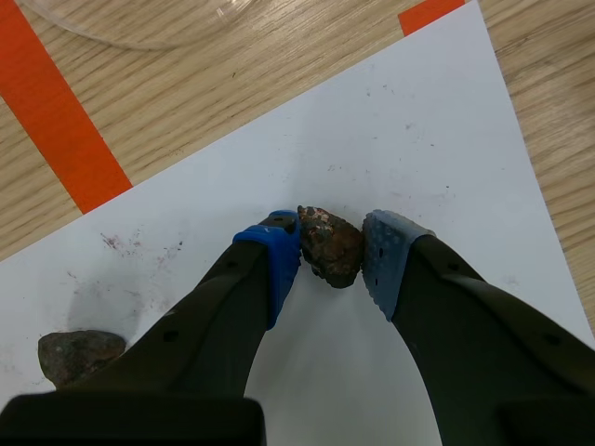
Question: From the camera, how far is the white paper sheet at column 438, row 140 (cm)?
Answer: I'd say 11.7 centimeters.

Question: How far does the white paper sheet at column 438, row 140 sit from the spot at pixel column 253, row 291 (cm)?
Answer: My estimate is 7.5 centimeters.

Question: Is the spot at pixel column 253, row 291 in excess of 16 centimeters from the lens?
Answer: no

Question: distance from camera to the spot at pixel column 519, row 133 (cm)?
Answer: The depth is 11.6 centimeters.

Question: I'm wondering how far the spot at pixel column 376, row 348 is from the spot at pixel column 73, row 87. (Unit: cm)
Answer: It's about 13.4 centimeters.

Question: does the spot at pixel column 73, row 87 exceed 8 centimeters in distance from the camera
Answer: yes

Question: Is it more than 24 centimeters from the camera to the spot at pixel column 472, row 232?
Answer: no

